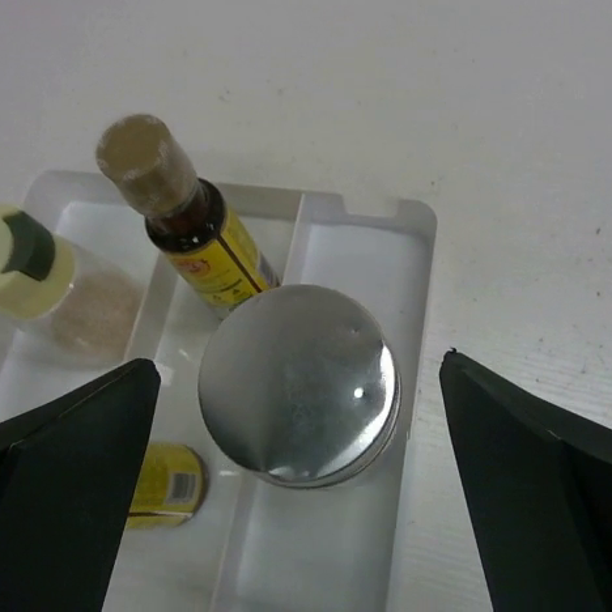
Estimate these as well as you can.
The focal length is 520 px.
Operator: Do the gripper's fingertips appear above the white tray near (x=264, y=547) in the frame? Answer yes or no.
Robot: Yes.
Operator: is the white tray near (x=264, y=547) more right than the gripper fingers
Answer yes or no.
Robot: No.
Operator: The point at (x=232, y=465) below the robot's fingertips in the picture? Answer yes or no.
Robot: Yes.
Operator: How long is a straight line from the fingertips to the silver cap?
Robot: Approximately 5 mm.
